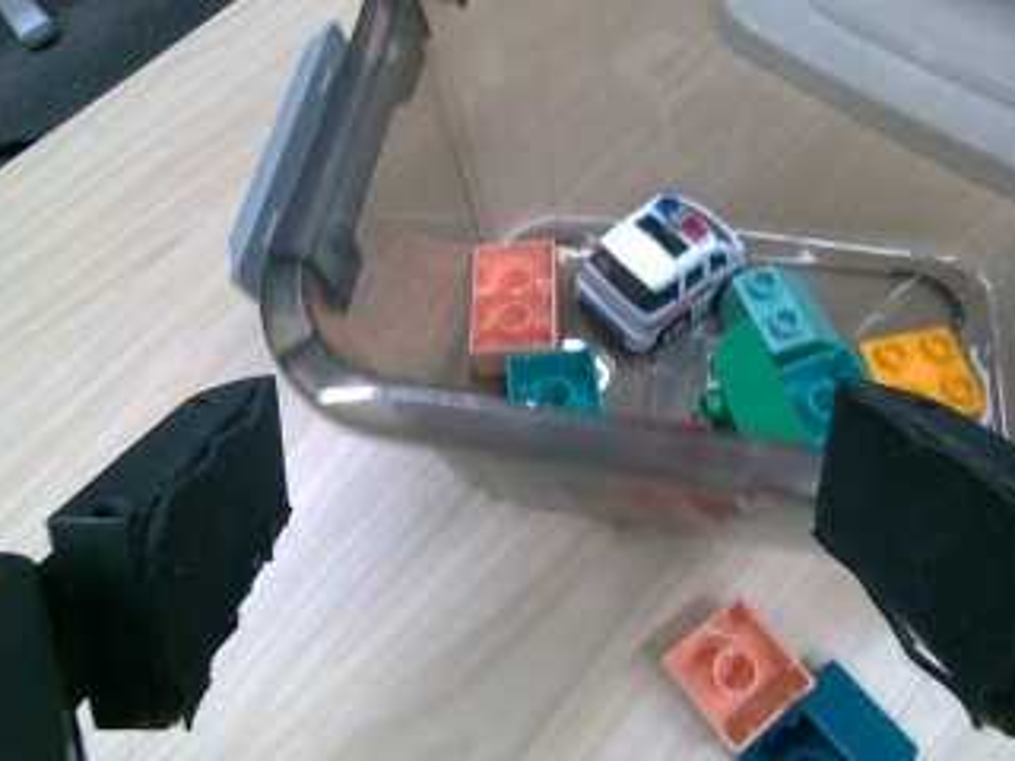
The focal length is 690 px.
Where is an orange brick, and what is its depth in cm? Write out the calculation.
Location: (512, 302)
Edges: (469, 308), (555, 305)
Apparent span = √((555 − 469)² + (308 − 305)²) = 86 px
Real span ≈ 3.2 cm
Depth = focal length × real span / apparent span = 690 × 3.2 / 86 = 25.7 cm
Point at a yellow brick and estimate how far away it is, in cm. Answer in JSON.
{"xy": [930, 363], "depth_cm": 23.2}
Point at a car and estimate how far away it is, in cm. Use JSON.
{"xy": [661, 267], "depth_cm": 23.6}
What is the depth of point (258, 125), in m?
0.35
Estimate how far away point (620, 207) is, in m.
0.30
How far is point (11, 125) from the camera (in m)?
1.28
